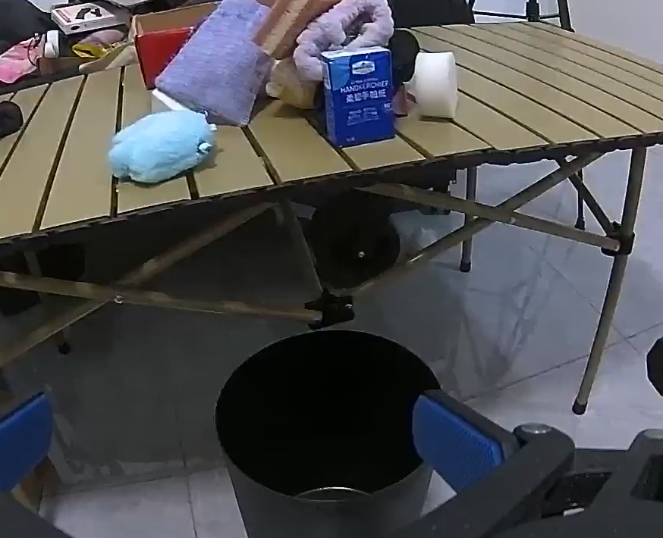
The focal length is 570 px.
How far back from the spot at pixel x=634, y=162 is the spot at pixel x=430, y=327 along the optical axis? ~42.4 centimeters
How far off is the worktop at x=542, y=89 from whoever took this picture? ~59.0 centimeters
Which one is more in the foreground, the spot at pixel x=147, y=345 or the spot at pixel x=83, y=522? the spot at pixel x=83, y=522
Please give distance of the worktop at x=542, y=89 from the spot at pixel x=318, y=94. ~27.1 centimeters
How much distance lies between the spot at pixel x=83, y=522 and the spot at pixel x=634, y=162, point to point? ~87.4 centimeters
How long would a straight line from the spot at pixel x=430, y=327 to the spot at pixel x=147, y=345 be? ~53.2 centimeters
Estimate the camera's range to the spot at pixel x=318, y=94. ~50.2 centimeters
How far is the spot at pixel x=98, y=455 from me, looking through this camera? ~80.0 centimeters
